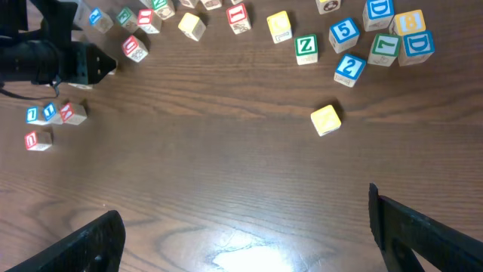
A bar sliding in from the left side of the image would reach which one last, the plain yellow cube at 326,120 or the red-lettered block at 72,112?
[A] the plain yellow cube
[B] the red-lettered block
A
Suppose a robot must pull the plain yellow cube at 326,120, not push it, so it ends up further off-centre in the image. Which side of the plain yellow cube at 326,120 should the gripper hold, right or left?
[A] left
[B] right
B
